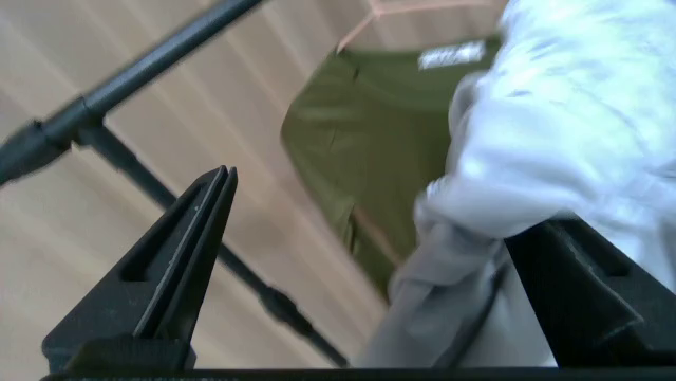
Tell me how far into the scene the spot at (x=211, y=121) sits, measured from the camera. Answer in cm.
62 centimeters
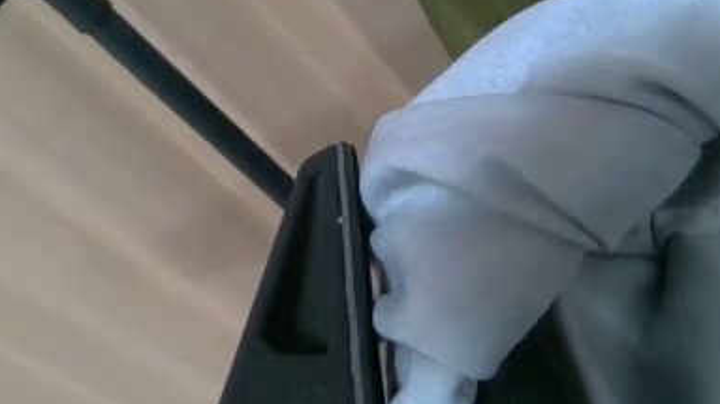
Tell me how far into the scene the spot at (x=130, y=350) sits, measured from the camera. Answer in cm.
86 centimeters
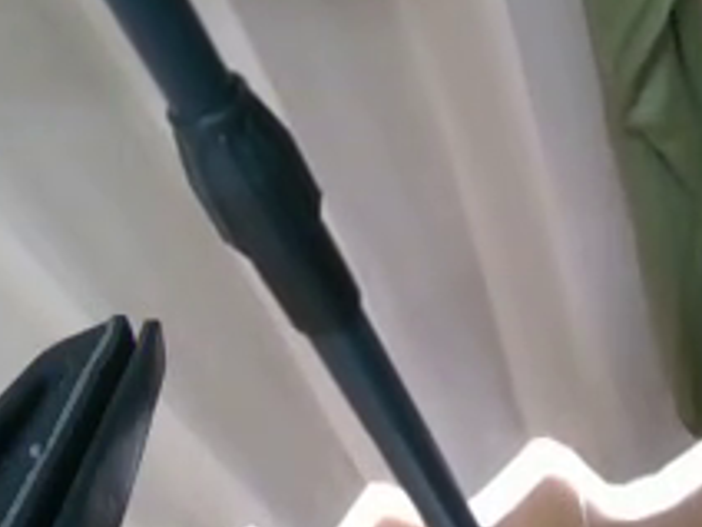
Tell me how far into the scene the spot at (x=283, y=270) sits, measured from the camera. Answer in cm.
32 centimeters
